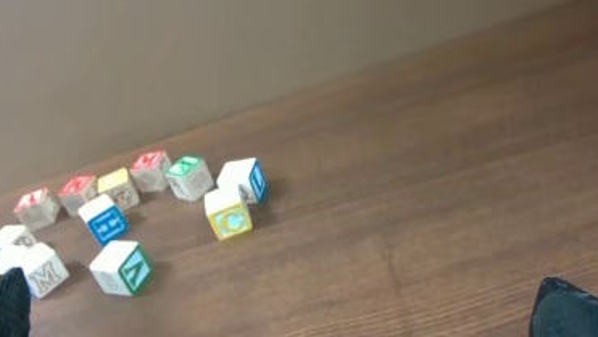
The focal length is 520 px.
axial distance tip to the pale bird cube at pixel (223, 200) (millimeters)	285
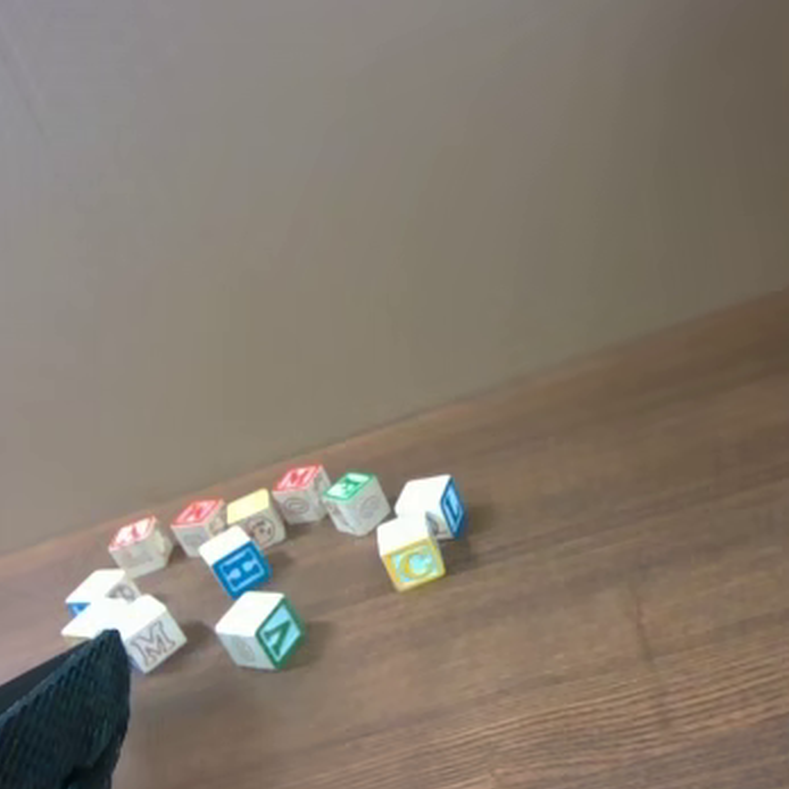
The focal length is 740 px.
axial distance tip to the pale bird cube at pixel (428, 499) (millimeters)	316
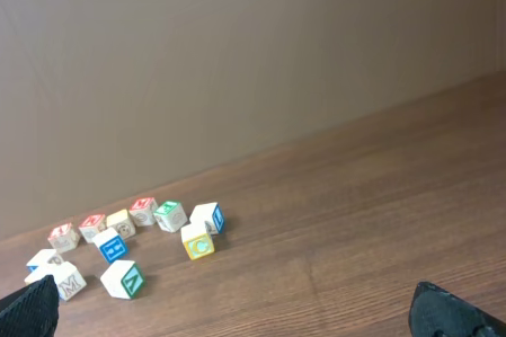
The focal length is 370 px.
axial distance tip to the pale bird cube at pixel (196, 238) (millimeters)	276
